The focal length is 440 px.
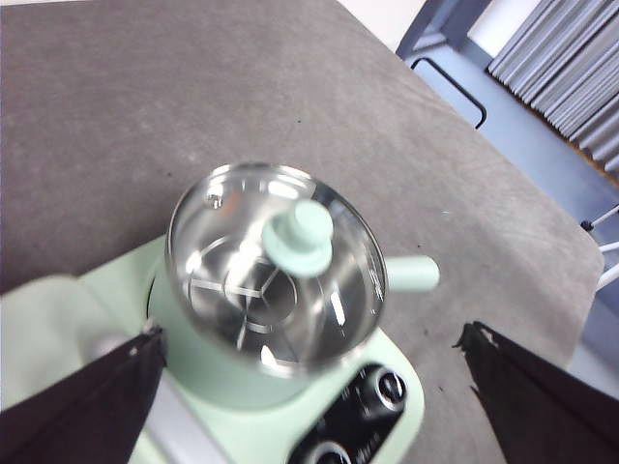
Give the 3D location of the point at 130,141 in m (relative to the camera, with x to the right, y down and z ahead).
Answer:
(-0.203, -0.099, 0.480)

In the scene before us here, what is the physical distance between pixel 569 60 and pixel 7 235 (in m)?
3.35

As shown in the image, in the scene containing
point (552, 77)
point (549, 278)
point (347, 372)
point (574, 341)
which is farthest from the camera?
point (552, 77)

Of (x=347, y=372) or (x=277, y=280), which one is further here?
(x=347, y=372)

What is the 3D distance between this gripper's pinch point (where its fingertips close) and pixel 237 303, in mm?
165

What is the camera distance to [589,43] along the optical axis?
276.8 cm

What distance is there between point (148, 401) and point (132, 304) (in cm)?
23.0

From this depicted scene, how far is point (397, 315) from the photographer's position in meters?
0.51

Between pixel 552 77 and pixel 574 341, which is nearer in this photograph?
pixel 574 341

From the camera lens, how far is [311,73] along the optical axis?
0.72 m

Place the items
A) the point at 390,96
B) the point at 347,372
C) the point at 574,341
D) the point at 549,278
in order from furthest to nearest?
the point at 390,96
the point at 549,278
the point at 574,341
the point at 347,372

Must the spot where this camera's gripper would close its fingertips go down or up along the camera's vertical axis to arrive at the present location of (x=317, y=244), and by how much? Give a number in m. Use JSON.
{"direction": "up", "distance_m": 0.022}

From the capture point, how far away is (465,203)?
2.274 feet

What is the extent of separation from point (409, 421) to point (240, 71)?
1.685ft

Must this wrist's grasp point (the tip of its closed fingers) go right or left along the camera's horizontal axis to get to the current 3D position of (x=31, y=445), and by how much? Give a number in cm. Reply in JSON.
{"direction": "left", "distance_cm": 4.8}

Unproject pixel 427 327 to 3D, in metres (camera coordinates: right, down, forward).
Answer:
(0.129, 0.111, 0.514)

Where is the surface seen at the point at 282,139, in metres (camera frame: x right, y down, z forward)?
(-0.046, -0.125, 0.592)

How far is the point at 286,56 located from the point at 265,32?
0.06m

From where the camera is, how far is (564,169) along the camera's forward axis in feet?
9.25

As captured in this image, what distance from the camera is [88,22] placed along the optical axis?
558mm

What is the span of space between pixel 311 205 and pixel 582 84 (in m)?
3.30

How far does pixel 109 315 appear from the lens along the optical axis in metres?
0.28

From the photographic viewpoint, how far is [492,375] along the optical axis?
10.4 cm

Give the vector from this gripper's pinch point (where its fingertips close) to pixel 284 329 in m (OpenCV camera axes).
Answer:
(-0.022, 0.033, 0.160)

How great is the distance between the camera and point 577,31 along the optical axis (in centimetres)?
277.1

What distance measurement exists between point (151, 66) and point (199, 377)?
17.10 inches

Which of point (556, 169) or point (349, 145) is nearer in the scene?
point (349, 145)
